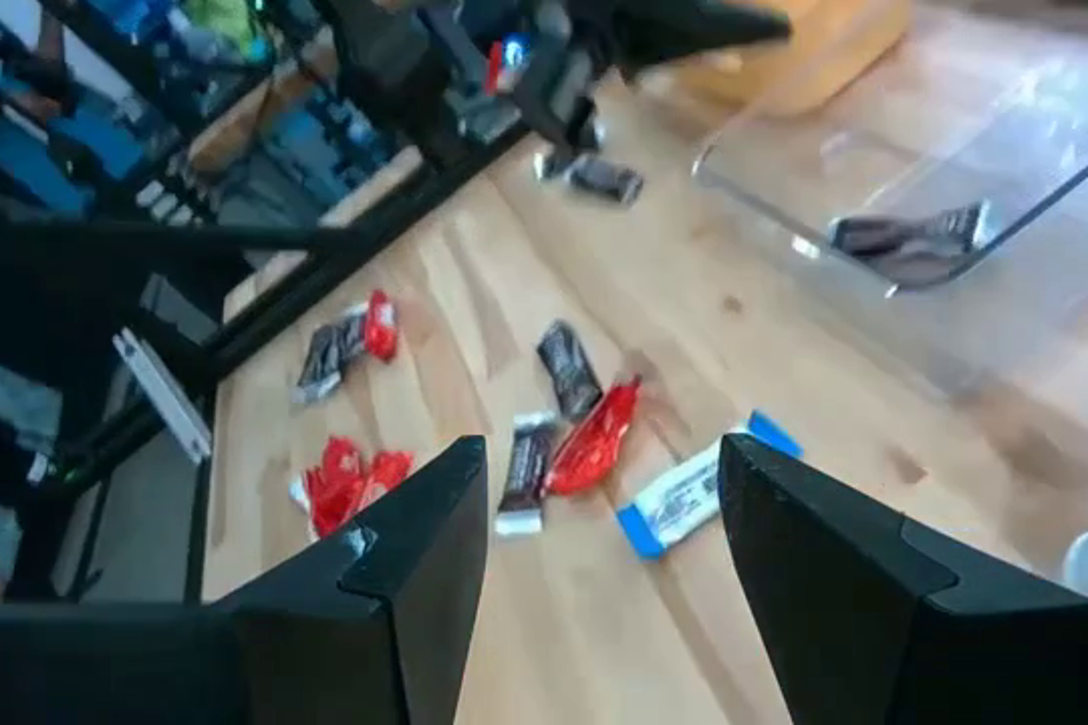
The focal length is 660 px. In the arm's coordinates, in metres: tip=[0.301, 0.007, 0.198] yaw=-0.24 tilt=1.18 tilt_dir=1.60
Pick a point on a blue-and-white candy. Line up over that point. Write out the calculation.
Blue-and-white candy: at (694, 490)
Spot straight below the gripper: below the image
Gap right in the image ~ -0.055 m
Gap up in the image ~ 0.113 m
Image right, in the arm's axes = (cos(yaw), sin(yaw)) = (cos(-0.24), sin(-0.24)) = (0.971, -0.238)
Image up, in the arm's axes = (-sin(yaw), cos(yaw)) = (0.238, 0.971)
Move = gap right * image right + gap up * image up = -0.055 * (0.971, -0.238) + 0.113 * (0.238, 0.971) = (-0.027, 0.123) m
New position = tip + move = (0.301, 0.007) + (-0.027, 0.123) = (0.274, 0.130) m
Distance to move = sqrt((-0.027)**2 + 0.123**2) = 0.126 m
Lined up already (within 0.02 m)? 0.126 >= 0.02, so no
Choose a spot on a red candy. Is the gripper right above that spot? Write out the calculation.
Red candy: at (593, 438)
Spot straight below the gripper: below the image
Gap right in the image ~ -0.107 m
Gap up in the image ~ 0.160 m
Image right, in the arm's axes = (cos(yaw), sin(yaw)) = (cos(-0.24), sin(-0.24)) = (0.971, -0.238)
Image up, in the arm's axes = (-sin(yaw), cos(yaw)) = (0.238, 0.971)
Move = gap right * image right + gap up * image up = -0.107 * (0.971, -0.238) + 0.160 * (0.238, 0.971) = (-0.066, 0.181) m
New position = tip + move = (0.301, 0.007) + (-0.066, 0.181) = (0.235, 0.188) m
Distance to move = sqrt((-0.066)**2 + 0.181**2) = 0.193 m
Lined up (within 0.02 m)? 0.193 >= 0.02, so no
